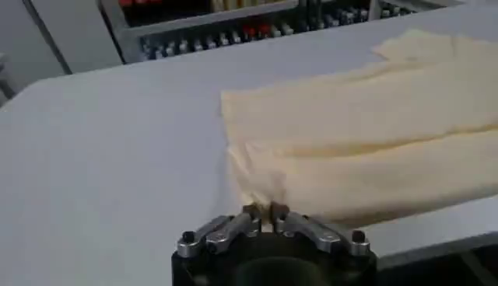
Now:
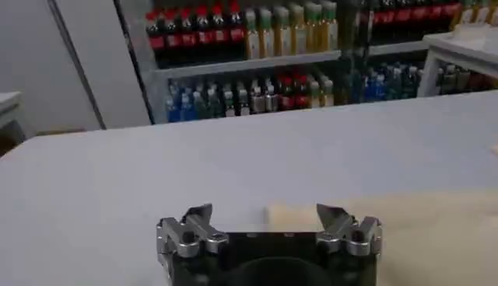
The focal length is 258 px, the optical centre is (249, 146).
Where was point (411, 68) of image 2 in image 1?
[362, 12]
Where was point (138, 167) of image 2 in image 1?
[129, 88]
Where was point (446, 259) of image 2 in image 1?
[320, 104]
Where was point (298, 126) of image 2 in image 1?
[247, 53]
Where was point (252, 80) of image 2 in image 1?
[220, 34]
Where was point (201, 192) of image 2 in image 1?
[178, 94]
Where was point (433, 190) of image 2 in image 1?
[327, 77]
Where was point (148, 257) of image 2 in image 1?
[147, 125]
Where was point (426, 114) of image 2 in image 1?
[341, 37]
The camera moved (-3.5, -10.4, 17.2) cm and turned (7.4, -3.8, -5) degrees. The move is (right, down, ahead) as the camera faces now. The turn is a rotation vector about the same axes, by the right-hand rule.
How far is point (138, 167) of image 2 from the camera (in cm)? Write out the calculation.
In image 1: (129, 88)
Lens distortion: small
With the camera's turn undone = (129, 88) rotated by (-7.4, 3.8, 5) degrees = (155, 114)
Parallax in y = 114 - 167 = -53 px
Pixels from centre = 114 - 146 = -32 px
Depth = (focal length × move down - pixels from centre × move ahead) / parallax = (258 × (-10.4) - (-32) × 17.2) / (-53) = (-2683.2 - (-550.4)) / (-53) = -2132.8 / (-53) = 40.2 cm
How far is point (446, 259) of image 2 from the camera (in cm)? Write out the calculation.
In image 1: (320, 104)
Lens distortion: small
With the camera's turn undone = (320, 104) rotated by (-7.4, 3.8, 5) degrees = (340, 144)
Parallax in y = 144 - 259 = -115 px
Pixels from centre = 144 - 146 = -2 px
Depth = (focal length × move down - pixels from centre × move ahead) / parallax = (258 × (-10.4) - (-2) × 17.2) / (-115) = (-2683.2 - (-34.4)) / (-115) = -2648.8 / (-115) = 23.0 cm
